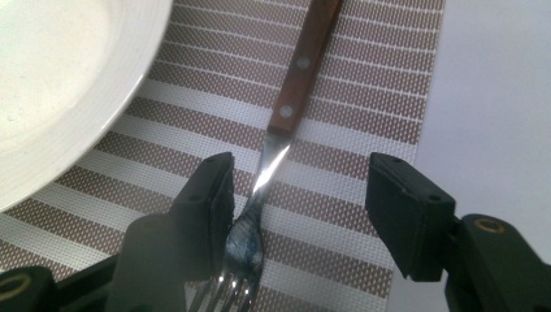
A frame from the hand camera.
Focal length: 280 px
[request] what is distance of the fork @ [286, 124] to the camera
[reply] 13.4 cm
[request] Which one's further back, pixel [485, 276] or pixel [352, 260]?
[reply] pixel [352, 260]
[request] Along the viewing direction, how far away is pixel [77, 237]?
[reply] 13.5 cm
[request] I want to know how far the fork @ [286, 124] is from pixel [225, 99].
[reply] 3.6 cm
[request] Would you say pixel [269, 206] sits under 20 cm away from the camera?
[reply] yes
